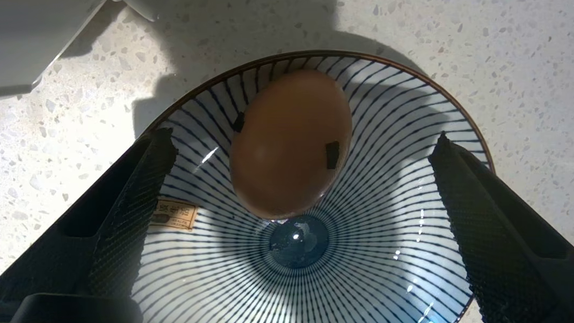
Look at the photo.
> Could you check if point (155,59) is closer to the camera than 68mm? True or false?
false
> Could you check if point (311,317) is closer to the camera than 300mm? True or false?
true
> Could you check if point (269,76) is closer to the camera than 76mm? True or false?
false
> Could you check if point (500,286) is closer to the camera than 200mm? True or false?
true
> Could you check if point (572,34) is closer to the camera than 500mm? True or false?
true
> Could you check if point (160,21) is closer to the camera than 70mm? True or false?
false
